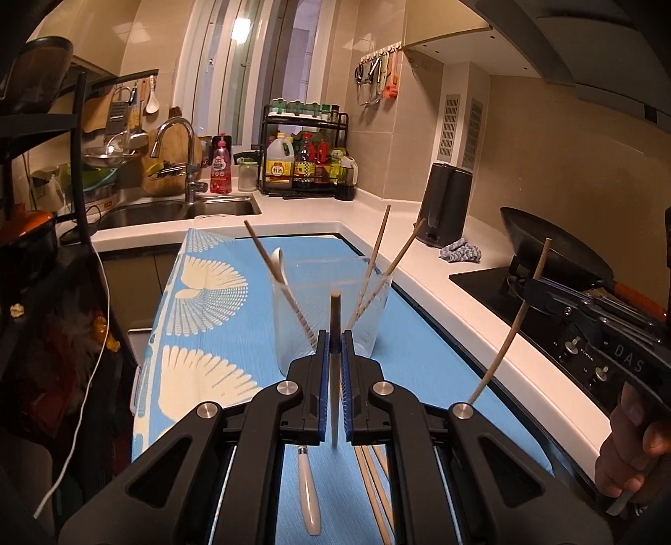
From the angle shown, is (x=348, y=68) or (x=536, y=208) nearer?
(x=536, y=208)

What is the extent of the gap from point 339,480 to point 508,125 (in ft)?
3.810

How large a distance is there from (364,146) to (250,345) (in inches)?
38.59

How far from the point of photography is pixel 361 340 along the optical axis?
14.28 inches

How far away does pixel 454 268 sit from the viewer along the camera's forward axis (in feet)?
2.002

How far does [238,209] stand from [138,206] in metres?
0.485

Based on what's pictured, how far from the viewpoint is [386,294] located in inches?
13.09

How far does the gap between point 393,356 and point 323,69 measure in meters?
1.405

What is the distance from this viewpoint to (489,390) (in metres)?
0.336

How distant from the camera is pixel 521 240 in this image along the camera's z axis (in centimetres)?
43.9

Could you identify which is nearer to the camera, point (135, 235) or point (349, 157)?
point (135, 235)

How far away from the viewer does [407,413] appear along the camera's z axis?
0.210 feet

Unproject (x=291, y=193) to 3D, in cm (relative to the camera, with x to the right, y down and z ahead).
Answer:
(-19.6, -34.4, 107.7)

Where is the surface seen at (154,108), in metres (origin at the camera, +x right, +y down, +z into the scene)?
(-0.833, -0.753, 0.775)

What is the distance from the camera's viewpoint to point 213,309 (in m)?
0.431

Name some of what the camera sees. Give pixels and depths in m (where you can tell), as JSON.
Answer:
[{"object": "blue mat", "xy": [201, 361], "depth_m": 0.322}, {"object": "fork", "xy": [308, 495]}, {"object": "spoon", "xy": [277, 261], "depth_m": 0.272}, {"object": "clear holder", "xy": [373, 331]}]

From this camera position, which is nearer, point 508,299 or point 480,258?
point 508,299

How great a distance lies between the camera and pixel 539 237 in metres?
0.571
